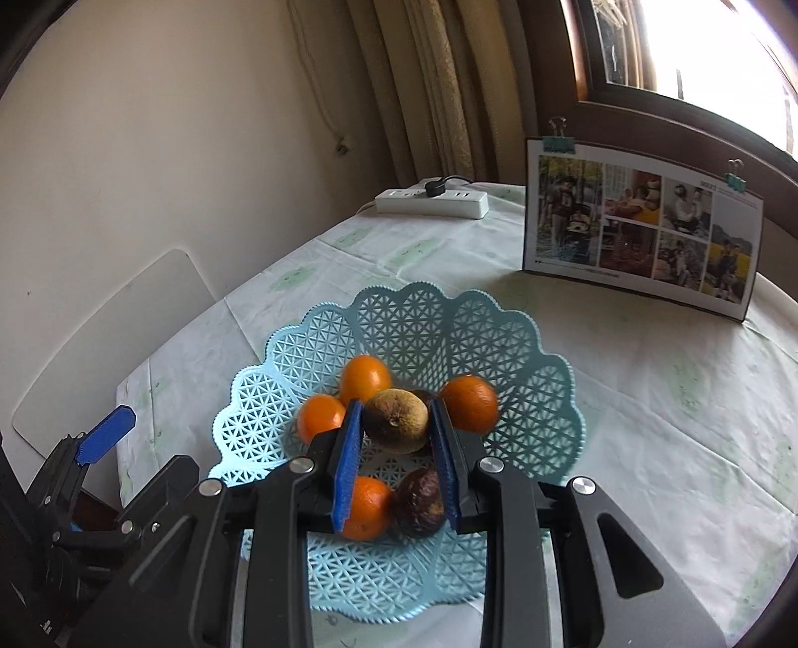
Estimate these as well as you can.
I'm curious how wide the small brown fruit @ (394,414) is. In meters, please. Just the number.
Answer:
0.024
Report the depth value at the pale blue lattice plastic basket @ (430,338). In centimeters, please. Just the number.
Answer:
23.1
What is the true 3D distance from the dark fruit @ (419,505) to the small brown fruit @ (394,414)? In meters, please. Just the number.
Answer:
0.059
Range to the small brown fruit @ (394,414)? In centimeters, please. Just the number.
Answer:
10.7
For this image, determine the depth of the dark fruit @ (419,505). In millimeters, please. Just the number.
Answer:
129
